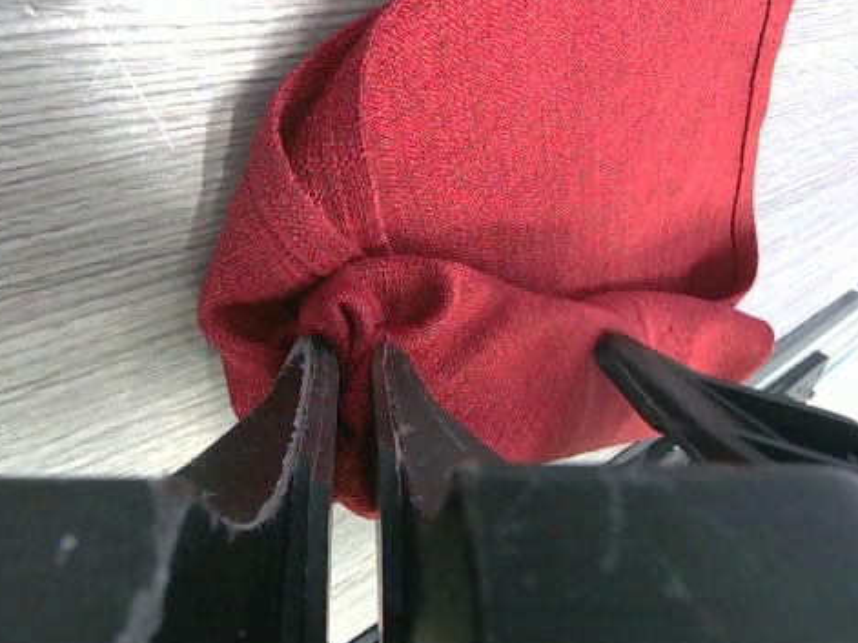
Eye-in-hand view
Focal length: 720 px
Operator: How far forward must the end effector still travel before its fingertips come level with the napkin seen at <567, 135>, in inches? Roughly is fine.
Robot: 3 inches forward.
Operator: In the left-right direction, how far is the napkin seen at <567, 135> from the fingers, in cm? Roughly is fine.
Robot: For the napkin seen at <567, 135>: 6 centimeters to the right.
